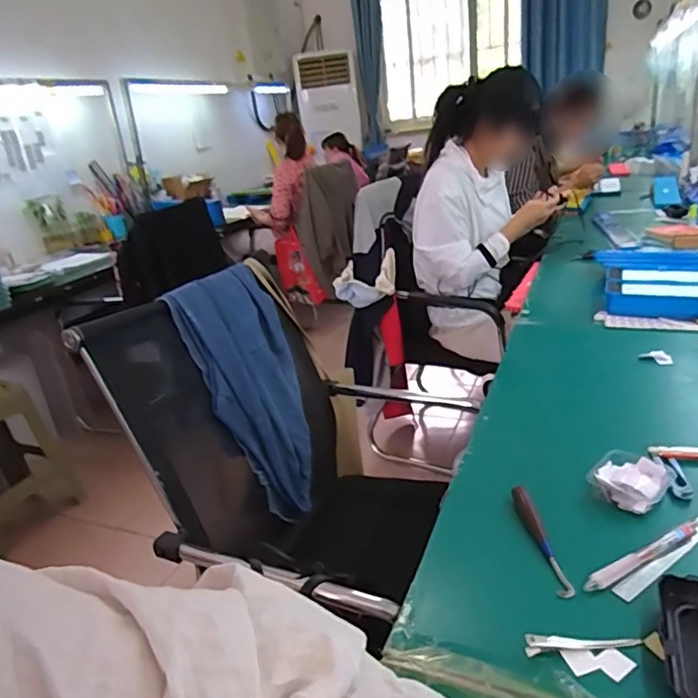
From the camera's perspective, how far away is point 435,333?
184.9 centimetres

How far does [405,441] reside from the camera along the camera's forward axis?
2.316 metres

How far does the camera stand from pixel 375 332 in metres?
1.844

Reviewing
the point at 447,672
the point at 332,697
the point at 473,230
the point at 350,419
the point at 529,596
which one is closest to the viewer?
the point at 332,697

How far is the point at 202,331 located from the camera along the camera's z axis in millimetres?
881

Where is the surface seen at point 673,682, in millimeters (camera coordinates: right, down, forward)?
(223, 229, 378)

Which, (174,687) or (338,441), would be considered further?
(338,441)

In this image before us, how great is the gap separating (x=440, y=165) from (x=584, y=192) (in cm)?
107.0

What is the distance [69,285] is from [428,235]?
1.706 metres

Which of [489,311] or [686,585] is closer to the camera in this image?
[686,585]

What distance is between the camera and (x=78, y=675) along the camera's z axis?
0.637 ft

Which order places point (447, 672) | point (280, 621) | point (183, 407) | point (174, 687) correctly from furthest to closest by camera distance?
point (183, 407)
point (447, 672)
point (280, 621)
point (174, 687)

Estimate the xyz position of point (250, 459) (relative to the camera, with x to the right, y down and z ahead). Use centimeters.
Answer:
(-16.4, 18.3, 91.4)

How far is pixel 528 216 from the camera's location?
1.653 metres

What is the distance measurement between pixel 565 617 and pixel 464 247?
1.329m

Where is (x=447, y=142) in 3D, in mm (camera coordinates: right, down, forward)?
(314, -661, 1762)

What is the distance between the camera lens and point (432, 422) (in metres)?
2.433

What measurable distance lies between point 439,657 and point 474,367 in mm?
1432

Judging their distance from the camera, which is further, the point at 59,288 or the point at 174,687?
the point at 59,288

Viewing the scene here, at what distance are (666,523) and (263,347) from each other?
2.153 feet

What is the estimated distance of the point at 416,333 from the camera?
1903mm

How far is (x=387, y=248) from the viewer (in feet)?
5.835

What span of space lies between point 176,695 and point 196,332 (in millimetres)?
710
